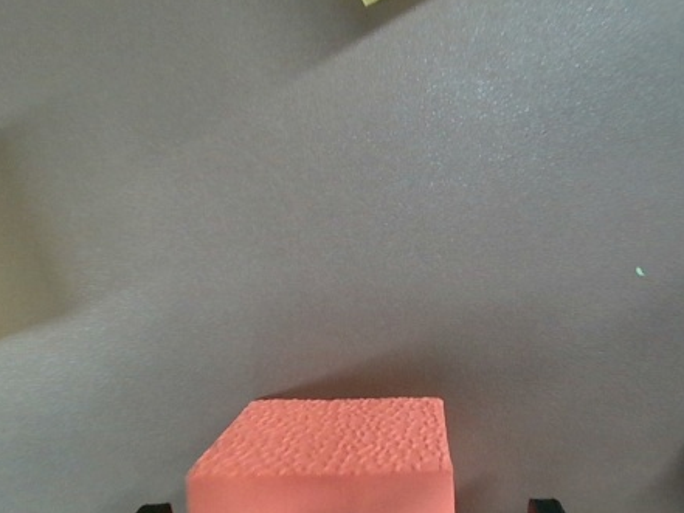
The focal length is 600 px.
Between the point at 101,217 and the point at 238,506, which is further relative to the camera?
the point at 101,217

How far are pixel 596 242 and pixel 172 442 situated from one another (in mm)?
145

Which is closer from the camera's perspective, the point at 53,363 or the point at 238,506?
the point at 238,506

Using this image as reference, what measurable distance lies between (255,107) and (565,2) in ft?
0.312

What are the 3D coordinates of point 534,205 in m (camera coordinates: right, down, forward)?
(0.057, -0.015, 0.176)

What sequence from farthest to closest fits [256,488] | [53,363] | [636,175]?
[53,363] > [636,175] > [256,488]

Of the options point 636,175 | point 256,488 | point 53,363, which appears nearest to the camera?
point 256,488

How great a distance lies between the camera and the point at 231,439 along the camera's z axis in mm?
151

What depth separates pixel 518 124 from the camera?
0.175m

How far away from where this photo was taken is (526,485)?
0.180 meters

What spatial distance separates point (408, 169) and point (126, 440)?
0.403 feet

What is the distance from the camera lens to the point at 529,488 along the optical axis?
180mm

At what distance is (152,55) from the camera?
185mm

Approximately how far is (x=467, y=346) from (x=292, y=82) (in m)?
0.094

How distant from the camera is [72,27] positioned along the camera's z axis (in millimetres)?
187

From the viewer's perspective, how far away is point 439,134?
0.582 ft

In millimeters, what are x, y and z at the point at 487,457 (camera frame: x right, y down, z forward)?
(46, 63, 181)

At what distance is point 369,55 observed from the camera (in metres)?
0.178

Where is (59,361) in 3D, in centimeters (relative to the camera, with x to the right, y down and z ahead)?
(-8.8, 3.3, 19.3)

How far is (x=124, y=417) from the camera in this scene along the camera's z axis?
7.57 inches

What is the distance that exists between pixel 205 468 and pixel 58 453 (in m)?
0.088

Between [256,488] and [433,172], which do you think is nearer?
[256,488]

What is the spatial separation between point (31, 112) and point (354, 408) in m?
0.131
